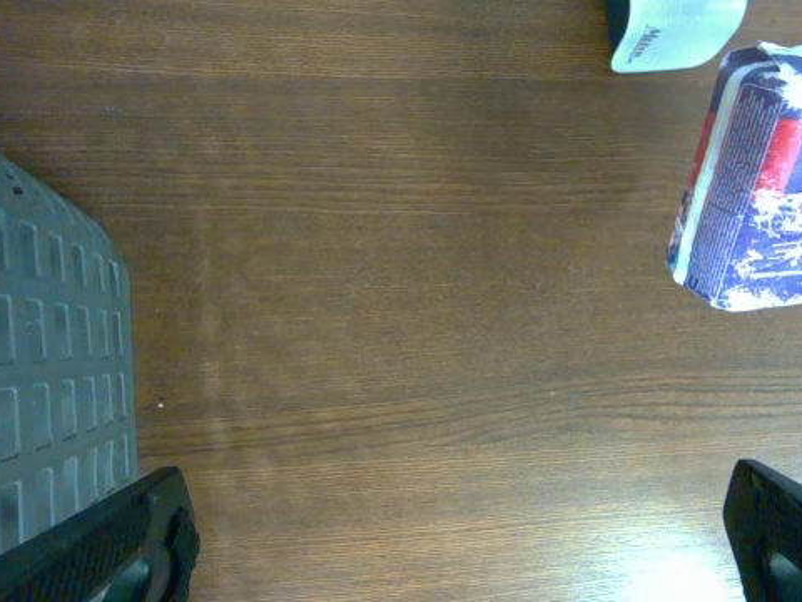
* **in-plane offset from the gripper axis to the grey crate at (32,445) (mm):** left 184, down 84
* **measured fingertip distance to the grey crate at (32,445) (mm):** 229
